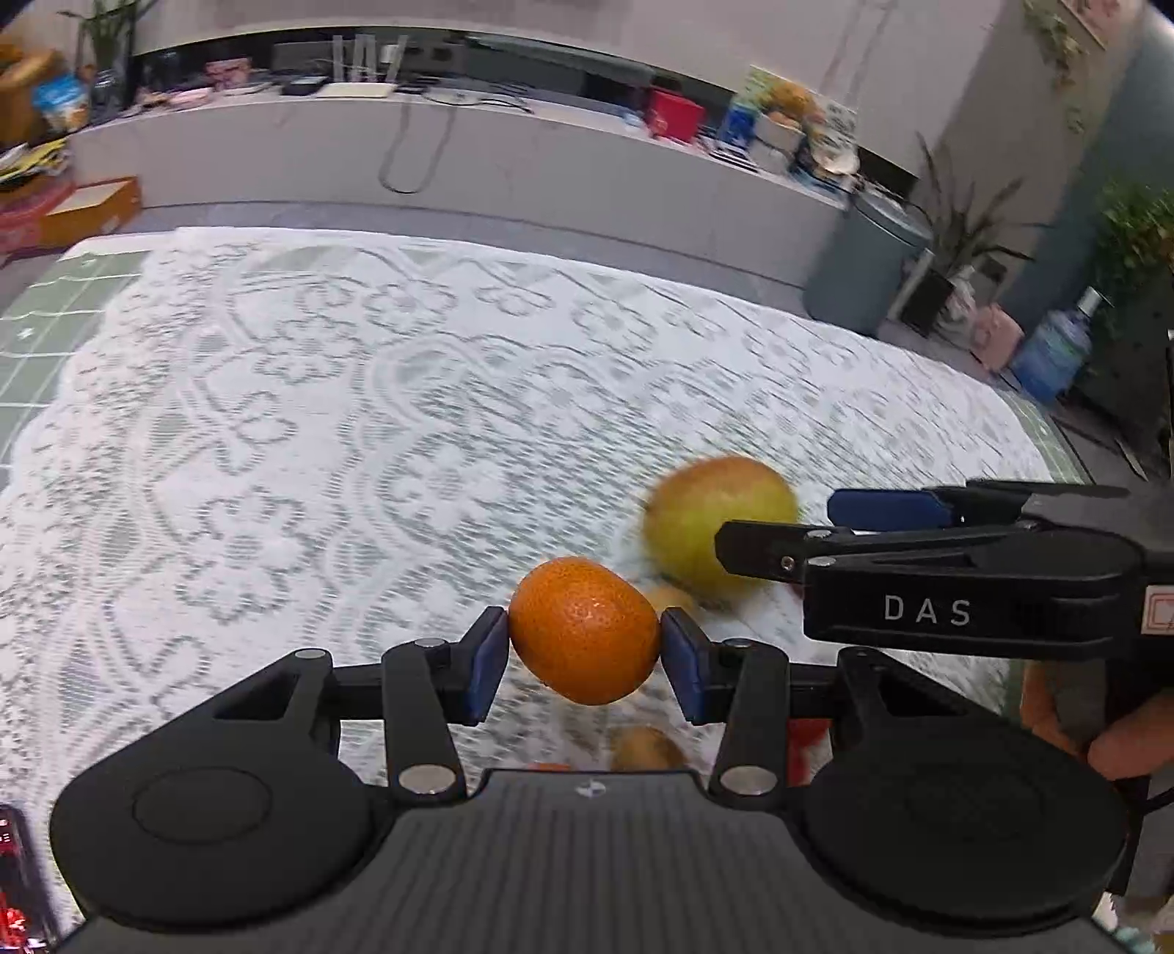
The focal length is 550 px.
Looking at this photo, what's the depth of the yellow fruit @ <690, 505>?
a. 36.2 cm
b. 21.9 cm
b.
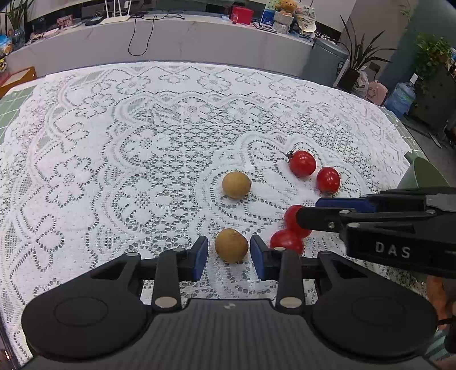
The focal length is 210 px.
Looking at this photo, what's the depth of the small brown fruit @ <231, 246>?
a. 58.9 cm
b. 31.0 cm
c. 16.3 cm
c.
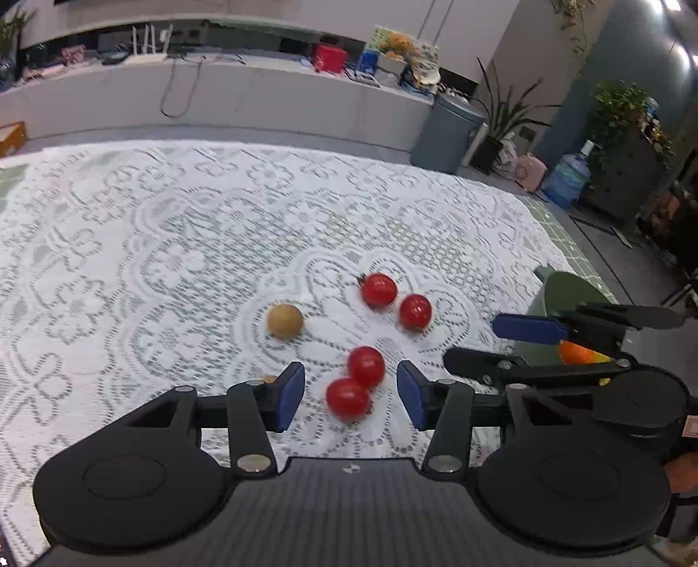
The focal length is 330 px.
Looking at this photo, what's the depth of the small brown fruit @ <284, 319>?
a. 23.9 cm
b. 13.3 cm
a.
